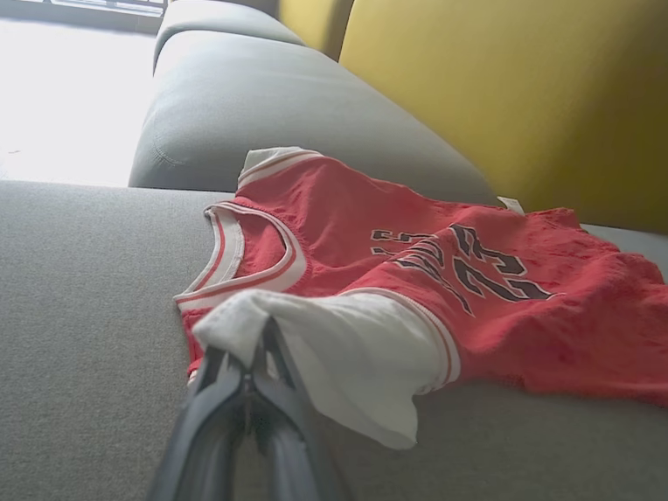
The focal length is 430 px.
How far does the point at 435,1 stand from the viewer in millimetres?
993

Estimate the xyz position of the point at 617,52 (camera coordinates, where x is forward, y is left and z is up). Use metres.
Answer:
(0.627, -0.363, 0.257)

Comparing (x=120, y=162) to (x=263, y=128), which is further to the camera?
(x=120, y=162)

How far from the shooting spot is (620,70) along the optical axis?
629 millimetres

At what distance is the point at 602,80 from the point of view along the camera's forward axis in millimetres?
641

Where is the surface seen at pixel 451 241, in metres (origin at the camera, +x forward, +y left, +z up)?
(0.354, -0.087, 0.006)

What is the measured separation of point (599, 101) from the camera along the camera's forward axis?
649 mm

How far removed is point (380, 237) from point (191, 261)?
15.7 cm

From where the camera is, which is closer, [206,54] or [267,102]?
[267,102]

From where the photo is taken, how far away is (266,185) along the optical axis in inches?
15.56

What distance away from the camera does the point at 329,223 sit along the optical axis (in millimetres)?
353

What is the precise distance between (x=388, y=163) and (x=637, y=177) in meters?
0.352

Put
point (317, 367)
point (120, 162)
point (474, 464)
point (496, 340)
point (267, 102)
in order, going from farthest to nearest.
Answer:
point (120, 162), point (267, 102), point (496, 340), point (474, 464), point (317, 367)

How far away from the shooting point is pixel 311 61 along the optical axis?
1.159m

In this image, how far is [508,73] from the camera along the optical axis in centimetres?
77.7

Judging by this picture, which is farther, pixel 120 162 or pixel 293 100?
pixel 120 162

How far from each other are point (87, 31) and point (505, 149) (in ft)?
9.338

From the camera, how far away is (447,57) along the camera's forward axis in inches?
36.53

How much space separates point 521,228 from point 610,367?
169 mm

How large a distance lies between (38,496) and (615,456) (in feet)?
0.937

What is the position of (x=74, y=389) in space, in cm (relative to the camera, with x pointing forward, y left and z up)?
(19.1, 12.8, -7.0)

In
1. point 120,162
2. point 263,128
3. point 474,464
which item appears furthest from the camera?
point 120,162

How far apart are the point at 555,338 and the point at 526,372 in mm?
31
